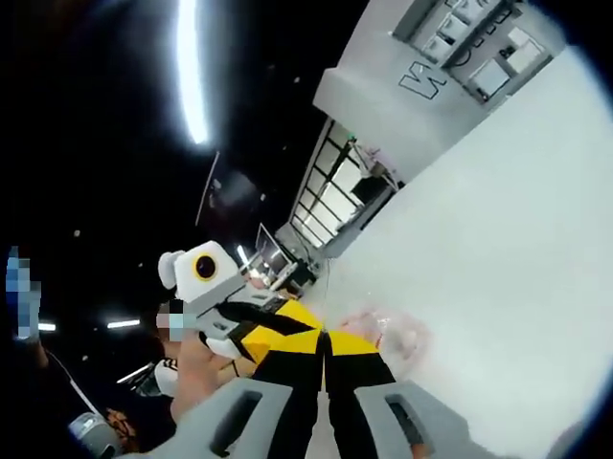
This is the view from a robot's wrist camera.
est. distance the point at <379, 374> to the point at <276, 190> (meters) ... 4.54
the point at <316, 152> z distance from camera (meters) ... 3.99
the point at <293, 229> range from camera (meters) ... 5.91
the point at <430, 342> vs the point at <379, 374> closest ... point at <379, 374>
